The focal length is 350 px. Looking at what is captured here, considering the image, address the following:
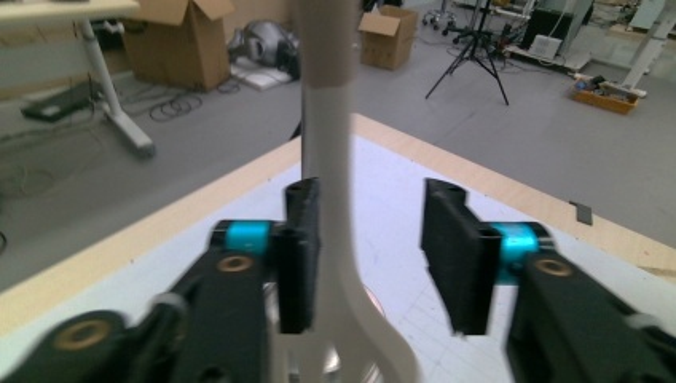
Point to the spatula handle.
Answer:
(330,150)

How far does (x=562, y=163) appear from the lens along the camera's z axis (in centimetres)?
183.7

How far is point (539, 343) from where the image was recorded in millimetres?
63

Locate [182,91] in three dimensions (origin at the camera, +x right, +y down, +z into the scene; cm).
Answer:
(-93.2, -59.6, 208.1)

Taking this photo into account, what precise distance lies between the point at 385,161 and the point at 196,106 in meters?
1.698

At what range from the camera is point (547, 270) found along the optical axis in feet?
0.225

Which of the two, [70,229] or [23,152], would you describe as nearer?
[70,229]

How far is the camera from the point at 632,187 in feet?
5.610

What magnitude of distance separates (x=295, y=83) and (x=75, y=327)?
2.375m

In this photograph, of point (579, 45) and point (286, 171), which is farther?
point (579, 45)

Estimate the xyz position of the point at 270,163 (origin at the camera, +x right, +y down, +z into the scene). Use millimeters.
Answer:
(-105, -42, 549)

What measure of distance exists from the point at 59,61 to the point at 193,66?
2.161 feet

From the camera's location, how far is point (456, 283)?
8.6 centimetres

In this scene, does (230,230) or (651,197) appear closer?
(230,230)

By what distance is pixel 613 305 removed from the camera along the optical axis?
0.060 m

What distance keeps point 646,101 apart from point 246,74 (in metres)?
3.000

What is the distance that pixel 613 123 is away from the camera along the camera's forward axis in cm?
228.3

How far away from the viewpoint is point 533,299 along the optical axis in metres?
0.066
